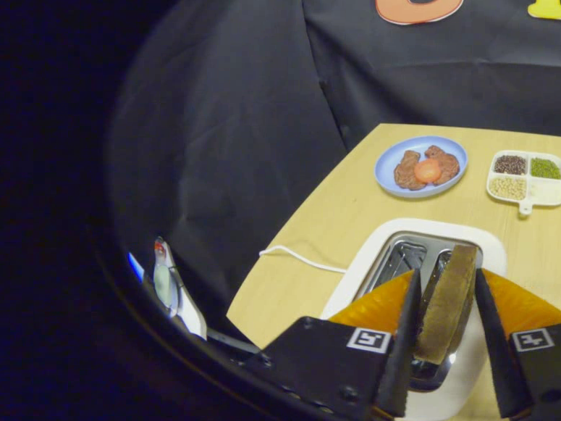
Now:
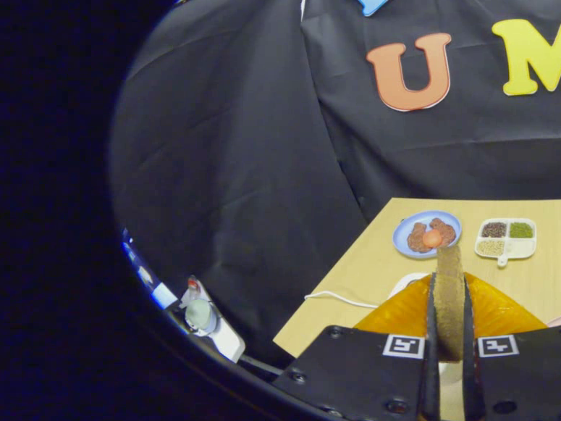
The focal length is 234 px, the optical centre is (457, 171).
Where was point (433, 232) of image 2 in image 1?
[430, 163]
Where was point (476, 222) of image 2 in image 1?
[487, 153]
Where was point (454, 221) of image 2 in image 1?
[457, 150]
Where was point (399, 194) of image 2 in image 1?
[390, 120]
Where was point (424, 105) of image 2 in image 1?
[430, 18]
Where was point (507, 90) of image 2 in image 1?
[532, 11]
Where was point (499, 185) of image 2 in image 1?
[512, 117]
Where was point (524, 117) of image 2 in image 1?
[549, 42]
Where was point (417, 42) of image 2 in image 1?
out of view
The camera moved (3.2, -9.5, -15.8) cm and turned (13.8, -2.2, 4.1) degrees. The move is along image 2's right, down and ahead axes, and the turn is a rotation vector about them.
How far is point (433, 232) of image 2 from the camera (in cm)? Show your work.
Same point in image 1: (430, 163)
Lens distortion: too large to triangulate
Estimated depth ≈ 63.7 cm
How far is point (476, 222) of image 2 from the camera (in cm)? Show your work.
Same point in image 1: (487, 153)
Lens distortion: too large to triangulate
Estimated depth ≈ 69.9 cm
